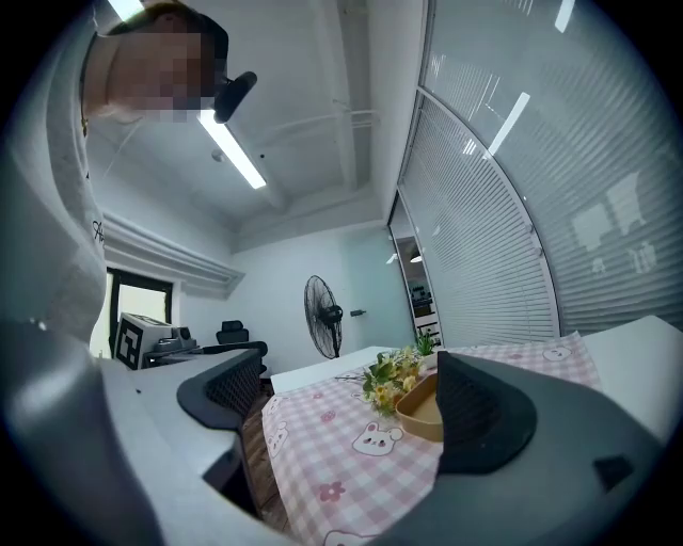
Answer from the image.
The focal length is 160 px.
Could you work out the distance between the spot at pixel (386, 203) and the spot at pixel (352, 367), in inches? Roughly 92.5in
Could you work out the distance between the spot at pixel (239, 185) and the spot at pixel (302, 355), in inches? Roughly 120.1in
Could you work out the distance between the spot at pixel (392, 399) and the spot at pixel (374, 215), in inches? Roughly 112.8in
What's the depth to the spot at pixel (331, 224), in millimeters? Roughly 2838mm
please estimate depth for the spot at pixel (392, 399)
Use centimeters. Roughly 28.7cm
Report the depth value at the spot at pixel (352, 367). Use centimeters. Roughly 64.9cm
